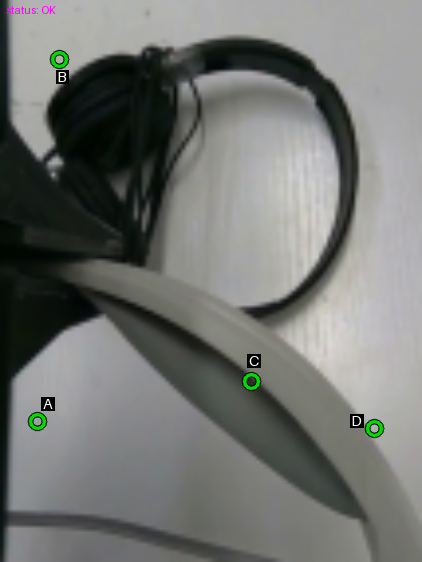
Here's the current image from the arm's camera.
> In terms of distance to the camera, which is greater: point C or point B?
point B
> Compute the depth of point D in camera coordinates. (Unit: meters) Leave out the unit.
0.297
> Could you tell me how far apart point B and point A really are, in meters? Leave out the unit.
0.236
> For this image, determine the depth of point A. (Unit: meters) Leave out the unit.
0.327
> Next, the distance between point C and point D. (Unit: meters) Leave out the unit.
0.213
